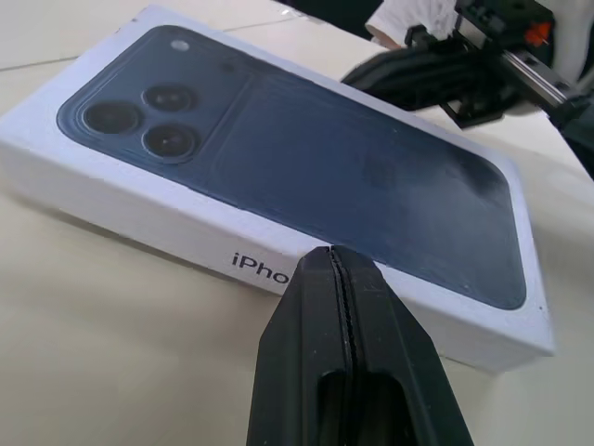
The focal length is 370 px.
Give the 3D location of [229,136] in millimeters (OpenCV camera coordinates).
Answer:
(-22, -29, 122)

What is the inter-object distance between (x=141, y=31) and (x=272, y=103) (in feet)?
0.195

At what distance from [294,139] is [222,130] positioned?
0.084ft

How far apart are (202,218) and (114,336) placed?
41mm

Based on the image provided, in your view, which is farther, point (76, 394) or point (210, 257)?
point (210, 257)

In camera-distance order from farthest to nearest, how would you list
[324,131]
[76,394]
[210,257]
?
[324,131] → [210,257] → [76,394]

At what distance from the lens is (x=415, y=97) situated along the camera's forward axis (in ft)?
0.578

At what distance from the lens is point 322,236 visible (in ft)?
0.351

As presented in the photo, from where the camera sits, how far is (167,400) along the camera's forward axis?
93mm

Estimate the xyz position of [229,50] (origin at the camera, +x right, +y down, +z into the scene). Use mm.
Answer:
(-28, -73, 153)

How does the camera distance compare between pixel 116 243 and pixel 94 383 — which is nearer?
pixel 94 383

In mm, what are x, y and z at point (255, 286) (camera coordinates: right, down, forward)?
(-14, 21, 123)

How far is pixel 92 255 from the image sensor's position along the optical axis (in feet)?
0.379

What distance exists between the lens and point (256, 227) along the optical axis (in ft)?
0.336

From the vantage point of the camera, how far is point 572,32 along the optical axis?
16.5 cm

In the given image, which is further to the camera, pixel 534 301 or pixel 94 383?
pixel 534 301

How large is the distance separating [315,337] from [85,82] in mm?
111

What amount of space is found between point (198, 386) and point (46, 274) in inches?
2.22

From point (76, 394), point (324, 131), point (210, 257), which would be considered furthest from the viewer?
point (324, 131)

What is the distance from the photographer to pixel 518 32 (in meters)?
0.159

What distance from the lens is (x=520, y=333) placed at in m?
0.109

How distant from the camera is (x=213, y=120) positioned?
0.408ft

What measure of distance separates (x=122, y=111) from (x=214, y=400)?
0.090 meters
